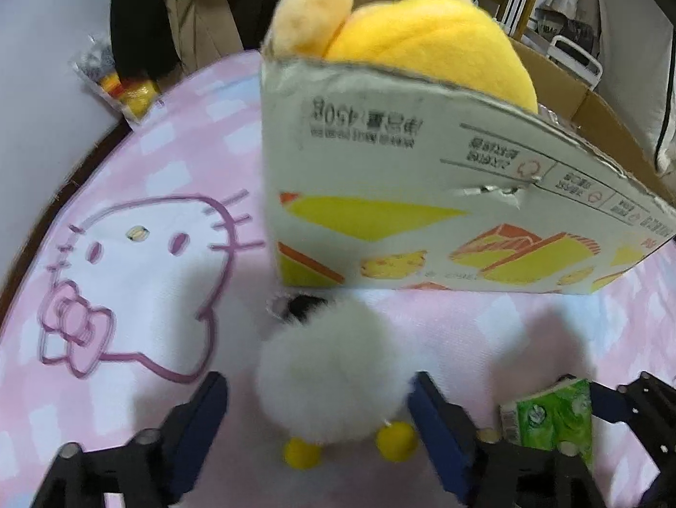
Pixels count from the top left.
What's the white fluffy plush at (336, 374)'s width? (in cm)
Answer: 5.4 cm
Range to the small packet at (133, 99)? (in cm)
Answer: 62.5 cm
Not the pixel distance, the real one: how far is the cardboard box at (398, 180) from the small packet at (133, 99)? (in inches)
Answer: 38.8 in
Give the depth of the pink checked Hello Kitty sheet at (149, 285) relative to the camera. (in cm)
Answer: 15.2 cm
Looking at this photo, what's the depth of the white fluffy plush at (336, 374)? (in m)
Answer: 0.095 m
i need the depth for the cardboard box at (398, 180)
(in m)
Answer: 0.076 m
